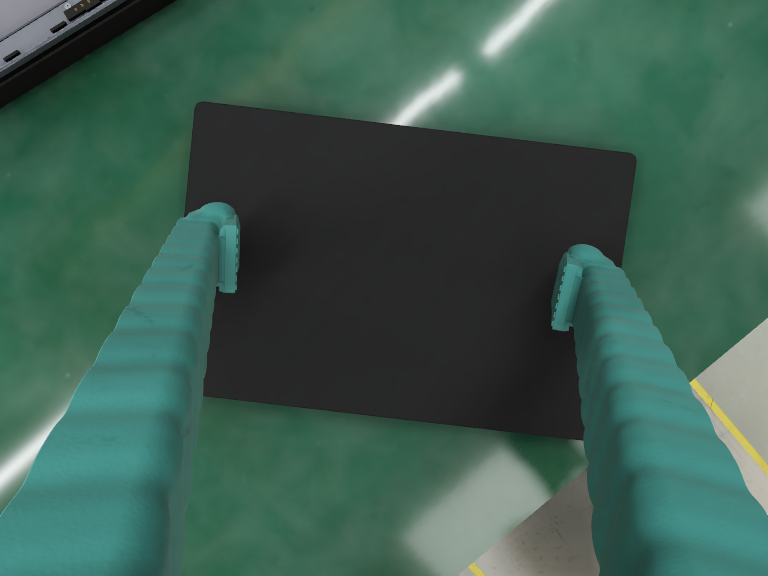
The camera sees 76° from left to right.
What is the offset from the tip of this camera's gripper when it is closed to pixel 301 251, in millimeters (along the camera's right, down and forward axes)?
(-65, -8, 29)

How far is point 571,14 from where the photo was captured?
1.124ft

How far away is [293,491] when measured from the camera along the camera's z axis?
362 millimetres

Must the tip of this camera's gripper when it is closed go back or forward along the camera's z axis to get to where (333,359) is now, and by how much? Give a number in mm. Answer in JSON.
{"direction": "forward", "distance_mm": 34}

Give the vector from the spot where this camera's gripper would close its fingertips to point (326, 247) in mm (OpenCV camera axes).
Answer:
(-48, -11, 29)

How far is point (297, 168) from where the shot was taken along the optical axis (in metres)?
0.329

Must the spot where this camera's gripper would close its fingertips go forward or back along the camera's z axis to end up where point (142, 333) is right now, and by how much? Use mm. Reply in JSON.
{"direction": "back", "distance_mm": 177}

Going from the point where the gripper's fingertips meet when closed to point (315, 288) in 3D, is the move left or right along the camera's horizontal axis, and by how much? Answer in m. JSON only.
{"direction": "left", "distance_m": 0.055}

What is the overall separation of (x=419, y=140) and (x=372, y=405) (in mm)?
183

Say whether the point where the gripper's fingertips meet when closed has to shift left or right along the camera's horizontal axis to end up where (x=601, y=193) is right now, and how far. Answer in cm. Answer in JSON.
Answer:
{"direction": "right", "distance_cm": 13.8}

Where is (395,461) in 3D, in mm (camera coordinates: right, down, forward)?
(8, 128, 360)

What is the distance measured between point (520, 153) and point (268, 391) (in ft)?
0.772

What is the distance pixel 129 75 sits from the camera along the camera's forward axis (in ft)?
1.133

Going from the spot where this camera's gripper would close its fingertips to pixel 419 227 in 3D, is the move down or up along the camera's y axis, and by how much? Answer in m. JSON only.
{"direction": "up", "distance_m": 0.024}

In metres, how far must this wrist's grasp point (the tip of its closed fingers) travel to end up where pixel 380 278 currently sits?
0.034

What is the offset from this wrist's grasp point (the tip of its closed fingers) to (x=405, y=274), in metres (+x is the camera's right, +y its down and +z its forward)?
(0.006, 0.008, 0.030)

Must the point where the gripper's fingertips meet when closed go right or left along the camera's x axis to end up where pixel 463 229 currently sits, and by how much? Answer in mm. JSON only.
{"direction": "right", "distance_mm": 45}

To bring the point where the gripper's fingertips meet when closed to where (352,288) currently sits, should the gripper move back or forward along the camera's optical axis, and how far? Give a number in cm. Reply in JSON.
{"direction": "forward", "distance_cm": 3.1}

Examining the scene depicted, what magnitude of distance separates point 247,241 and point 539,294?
0.661 feet

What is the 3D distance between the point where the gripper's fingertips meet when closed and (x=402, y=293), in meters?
0.037
